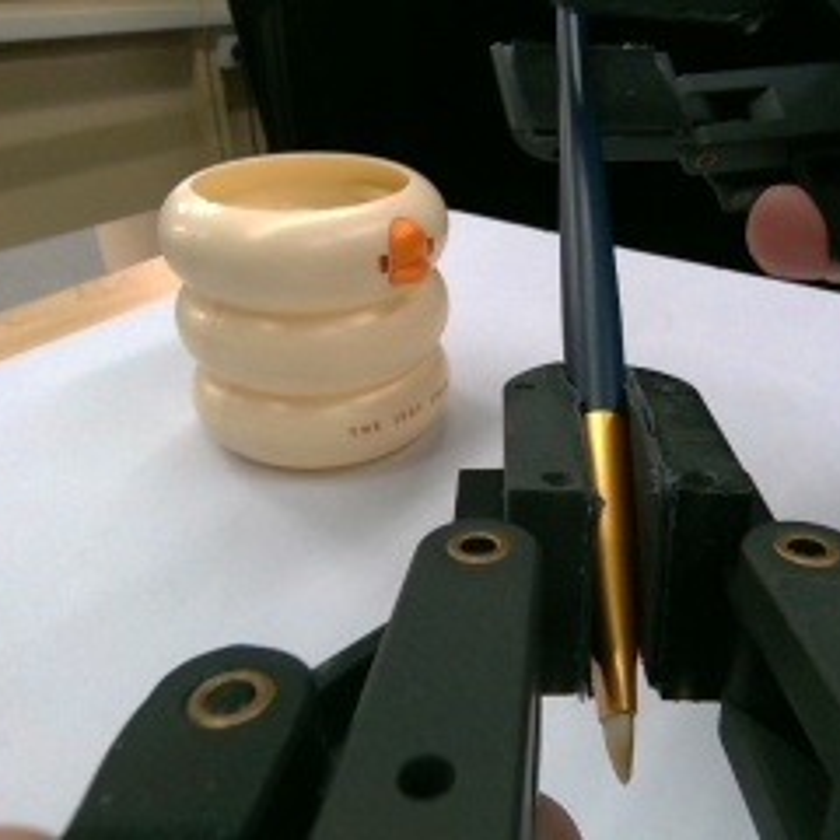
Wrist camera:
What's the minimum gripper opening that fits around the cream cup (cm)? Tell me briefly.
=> Maybe 9.7 cm.
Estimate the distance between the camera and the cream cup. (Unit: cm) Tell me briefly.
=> 25.2 cm or so.
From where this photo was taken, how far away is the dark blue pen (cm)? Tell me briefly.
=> It's roughly 11.2 cm from the lens.
